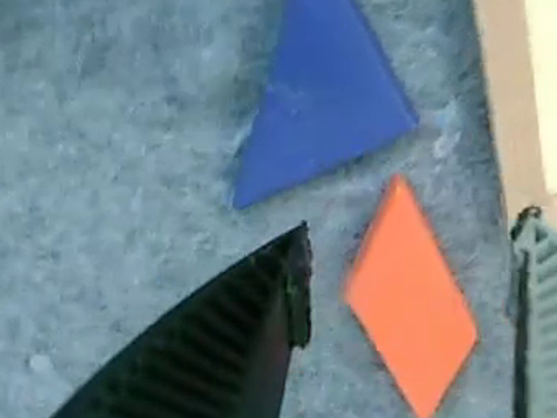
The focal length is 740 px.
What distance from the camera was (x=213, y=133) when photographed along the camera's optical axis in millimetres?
171

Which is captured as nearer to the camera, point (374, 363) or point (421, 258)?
point (421, 258)

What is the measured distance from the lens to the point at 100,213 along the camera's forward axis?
185 millimetres

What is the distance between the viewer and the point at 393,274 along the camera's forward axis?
0.176 m

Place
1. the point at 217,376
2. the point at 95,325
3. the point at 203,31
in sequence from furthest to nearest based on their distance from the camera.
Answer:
1. the point at 95,325
2. the point at 203,31
3. the point at 217,376

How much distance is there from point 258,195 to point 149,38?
42mm

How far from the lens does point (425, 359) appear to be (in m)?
0.189

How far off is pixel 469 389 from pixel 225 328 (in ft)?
0.389

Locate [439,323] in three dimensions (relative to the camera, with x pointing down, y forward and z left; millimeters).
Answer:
(28, 183, -40)

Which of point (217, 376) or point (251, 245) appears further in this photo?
point (251, 245)

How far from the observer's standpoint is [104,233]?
188mm

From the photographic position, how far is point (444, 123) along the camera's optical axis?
164 mm

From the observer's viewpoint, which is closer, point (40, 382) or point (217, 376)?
point (217, 376)

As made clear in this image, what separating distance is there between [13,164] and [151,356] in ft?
0.318

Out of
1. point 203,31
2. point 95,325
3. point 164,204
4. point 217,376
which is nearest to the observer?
point 217,376

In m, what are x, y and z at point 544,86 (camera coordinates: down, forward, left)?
(-0.027, 0.155, -0.058)

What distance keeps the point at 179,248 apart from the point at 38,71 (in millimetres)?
53

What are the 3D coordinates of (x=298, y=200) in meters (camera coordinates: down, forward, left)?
(-0.002, 0.178, -0.005)

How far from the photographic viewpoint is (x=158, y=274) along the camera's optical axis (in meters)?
0.193

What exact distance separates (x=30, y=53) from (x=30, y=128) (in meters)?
0.018

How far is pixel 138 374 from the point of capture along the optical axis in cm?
9.7

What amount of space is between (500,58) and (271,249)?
0.211ft

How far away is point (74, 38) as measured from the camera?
0.163 metres
